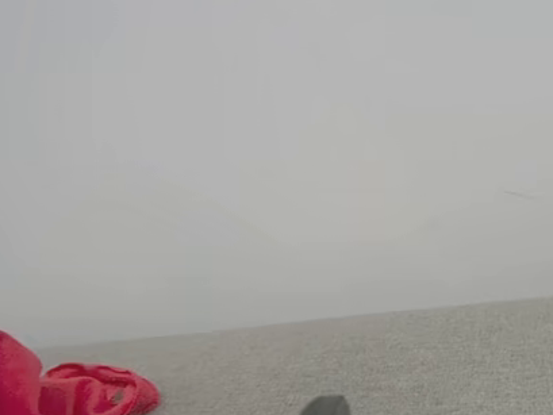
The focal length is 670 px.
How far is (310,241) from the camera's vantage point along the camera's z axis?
1.966ft

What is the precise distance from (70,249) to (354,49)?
31.5cm

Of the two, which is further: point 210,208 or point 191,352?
point 210,208

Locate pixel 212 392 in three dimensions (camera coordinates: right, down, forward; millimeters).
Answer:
(-35, 103, 384)

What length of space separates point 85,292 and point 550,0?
480mm

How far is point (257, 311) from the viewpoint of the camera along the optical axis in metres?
0.637

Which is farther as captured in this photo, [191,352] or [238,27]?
[238,27]

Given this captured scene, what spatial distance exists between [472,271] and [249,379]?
0.844 ft

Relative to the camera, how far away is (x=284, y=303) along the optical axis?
0.627 meters

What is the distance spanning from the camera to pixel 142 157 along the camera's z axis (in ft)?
2.007

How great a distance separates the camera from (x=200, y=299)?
0.649 meters

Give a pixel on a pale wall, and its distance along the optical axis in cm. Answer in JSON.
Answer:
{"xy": [284, 57], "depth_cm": 54.9}

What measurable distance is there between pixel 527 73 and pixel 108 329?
44.9cm

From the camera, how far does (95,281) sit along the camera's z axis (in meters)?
0.672

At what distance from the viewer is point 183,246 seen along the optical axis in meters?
0.633

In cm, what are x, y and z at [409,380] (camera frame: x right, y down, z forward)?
(6.6, 9.0, 33.9)

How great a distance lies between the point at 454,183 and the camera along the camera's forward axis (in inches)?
21.40
